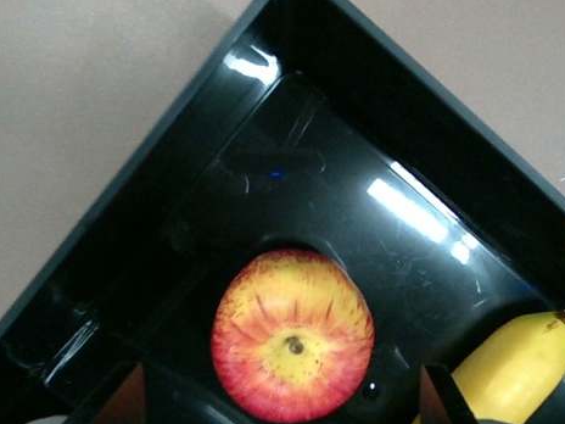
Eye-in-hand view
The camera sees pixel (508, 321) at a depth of 259 millimeters.
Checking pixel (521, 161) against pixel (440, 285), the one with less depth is pixel (521, 161).
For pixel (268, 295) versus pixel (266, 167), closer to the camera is pixel (268, 295).
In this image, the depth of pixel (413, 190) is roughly 252 millimeters.
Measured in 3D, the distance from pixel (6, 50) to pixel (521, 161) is 248 millimeters.
